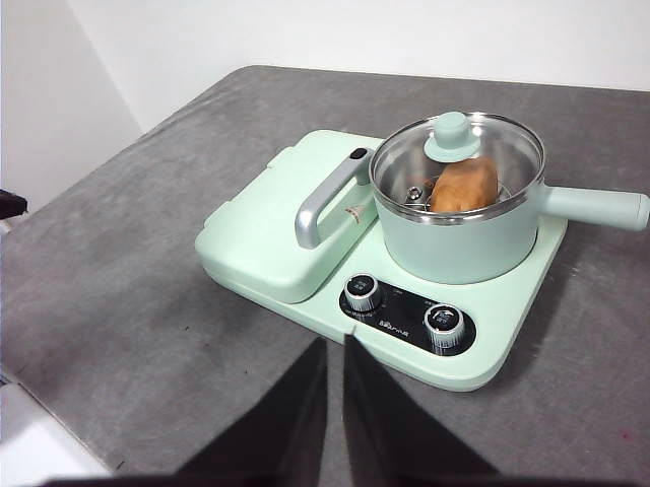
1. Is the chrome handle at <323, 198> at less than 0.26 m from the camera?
No
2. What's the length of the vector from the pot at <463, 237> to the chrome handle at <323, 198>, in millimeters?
Around 149 mm
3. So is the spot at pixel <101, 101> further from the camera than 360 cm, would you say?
No
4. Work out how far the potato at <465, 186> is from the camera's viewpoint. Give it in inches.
Around 16.1 in
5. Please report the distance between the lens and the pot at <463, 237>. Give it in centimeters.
Around 38.9 cm
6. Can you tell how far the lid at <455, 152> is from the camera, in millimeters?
Around 400 mm
